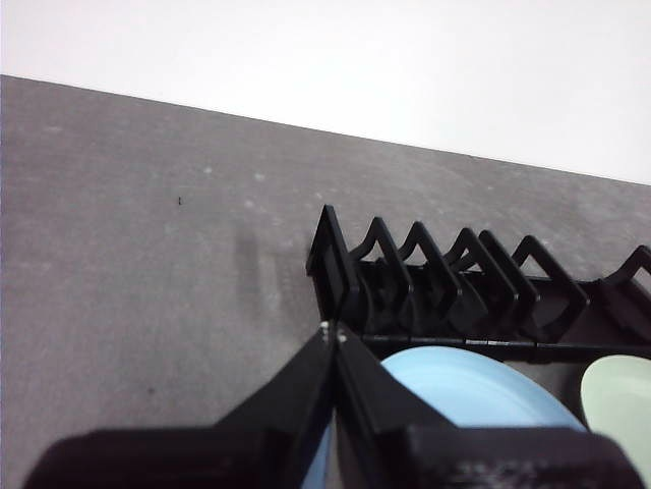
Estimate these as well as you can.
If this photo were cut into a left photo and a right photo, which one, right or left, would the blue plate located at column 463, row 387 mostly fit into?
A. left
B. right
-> B.
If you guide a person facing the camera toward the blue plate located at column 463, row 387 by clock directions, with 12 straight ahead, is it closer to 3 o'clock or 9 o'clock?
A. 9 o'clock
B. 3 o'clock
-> A.
